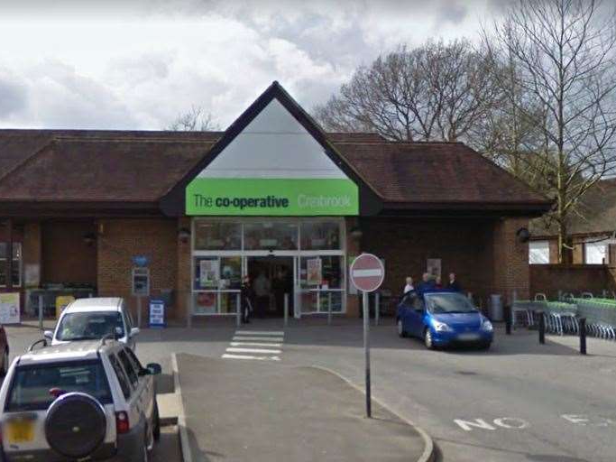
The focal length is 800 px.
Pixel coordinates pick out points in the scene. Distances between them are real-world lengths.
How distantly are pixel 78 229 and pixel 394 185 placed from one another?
38.8 feet

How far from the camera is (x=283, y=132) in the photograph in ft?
86.1

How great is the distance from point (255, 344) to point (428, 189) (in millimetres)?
9525

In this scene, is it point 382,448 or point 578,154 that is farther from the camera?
point 578,154

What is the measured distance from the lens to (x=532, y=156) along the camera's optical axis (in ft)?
121

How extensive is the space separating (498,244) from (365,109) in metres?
23.7

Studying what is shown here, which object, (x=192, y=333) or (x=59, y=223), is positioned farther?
(x=59, y=223)

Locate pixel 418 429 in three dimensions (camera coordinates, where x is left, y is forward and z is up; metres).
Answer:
(-1.47, 10.78, -2.66)

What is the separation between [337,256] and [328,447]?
17713mm

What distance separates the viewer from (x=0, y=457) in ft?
24.2

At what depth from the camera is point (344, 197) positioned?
84.6ft

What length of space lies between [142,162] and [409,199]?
380 inches

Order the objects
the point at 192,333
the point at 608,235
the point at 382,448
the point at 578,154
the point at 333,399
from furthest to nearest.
the point at 608,235 → the point at 578,154 → the point at 192,333 → the point at 333,399 → the point at 382,448

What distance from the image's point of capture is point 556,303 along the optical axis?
2488cm

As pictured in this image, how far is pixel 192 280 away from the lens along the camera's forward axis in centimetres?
2659

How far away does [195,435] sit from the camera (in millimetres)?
10343

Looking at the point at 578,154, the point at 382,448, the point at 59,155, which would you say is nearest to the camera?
the point at 382,448

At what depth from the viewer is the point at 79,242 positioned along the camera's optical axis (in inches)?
1161

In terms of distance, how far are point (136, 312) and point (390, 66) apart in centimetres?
2818

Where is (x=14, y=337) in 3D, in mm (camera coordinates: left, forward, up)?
(8261, 22121, -2988)

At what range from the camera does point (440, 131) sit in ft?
158

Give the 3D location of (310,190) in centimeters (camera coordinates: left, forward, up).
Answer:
(-8, 2584, 130)

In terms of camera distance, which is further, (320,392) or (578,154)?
(578,154)
